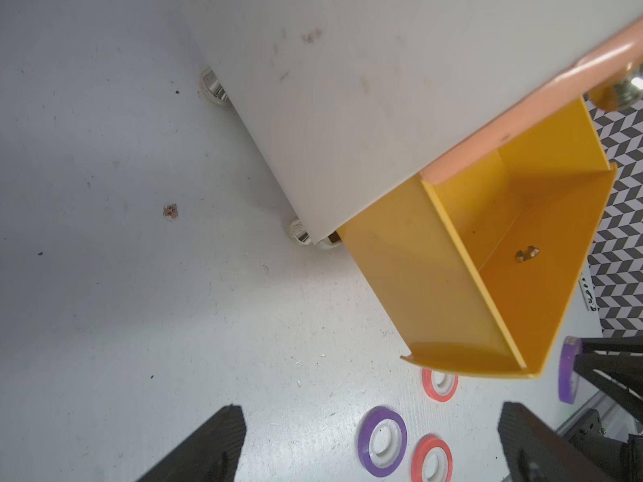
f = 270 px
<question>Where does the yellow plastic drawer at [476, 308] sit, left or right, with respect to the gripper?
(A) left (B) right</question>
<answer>(B) right</answer>
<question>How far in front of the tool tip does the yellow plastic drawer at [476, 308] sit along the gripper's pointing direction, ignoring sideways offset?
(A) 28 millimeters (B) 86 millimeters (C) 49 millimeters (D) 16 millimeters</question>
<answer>(A) 28 millimeters</answer>
